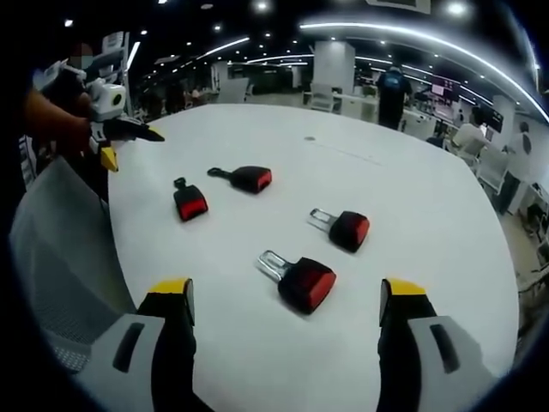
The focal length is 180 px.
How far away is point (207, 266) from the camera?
0.211 meters

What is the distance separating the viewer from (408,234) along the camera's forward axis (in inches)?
9.79

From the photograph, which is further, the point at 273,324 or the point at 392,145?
the point at 392,145

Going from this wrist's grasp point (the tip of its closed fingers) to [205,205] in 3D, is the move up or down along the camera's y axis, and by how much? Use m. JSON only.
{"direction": "up", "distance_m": 0.057}

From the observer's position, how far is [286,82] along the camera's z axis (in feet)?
16.582

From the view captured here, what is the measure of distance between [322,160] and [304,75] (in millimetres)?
6027

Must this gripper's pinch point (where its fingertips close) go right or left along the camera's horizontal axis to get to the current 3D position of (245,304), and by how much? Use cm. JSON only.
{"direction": "left", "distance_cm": 4.2}

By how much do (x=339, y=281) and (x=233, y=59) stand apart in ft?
23.115

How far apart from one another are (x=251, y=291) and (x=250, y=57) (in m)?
6.928

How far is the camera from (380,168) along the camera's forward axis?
448 millimetres

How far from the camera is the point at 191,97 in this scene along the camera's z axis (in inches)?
165.61

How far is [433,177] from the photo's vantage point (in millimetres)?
435

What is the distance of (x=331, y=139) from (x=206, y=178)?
467 millimetres

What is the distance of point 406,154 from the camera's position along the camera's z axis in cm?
58.0

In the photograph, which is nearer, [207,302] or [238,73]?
[207,302]

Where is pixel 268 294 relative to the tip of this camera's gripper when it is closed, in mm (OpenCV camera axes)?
(-17, 41, 59)

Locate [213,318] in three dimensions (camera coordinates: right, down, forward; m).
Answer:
(-0.072, 0.124, 0.156)

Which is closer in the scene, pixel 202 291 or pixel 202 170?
pixel 202 291

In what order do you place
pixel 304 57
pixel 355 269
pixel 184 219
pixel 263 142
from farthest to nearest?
pixel 304 57 > pixel 263 142 > pixel 184 219 > pixel 355 269

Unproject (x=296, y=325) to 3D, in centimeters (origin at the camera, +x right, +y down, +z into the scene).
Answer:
(1.7, 12.6, 15.4)

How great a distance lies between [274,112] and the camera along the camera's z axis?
1050 mm

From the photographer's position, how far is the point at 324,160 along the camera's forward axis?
470 mm

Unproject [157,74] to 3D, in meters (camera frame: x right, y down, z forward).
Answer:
(-4.327, -4.538, 4.046)

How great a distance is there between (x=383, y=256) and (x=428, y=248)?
101 millimetres

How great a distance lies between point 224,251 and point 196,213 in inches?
3.75

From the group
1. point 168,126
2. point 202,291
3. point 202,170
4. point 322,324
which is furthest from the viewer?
point 168,126

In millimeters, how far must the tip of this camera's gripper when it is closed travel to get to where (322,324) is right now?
81
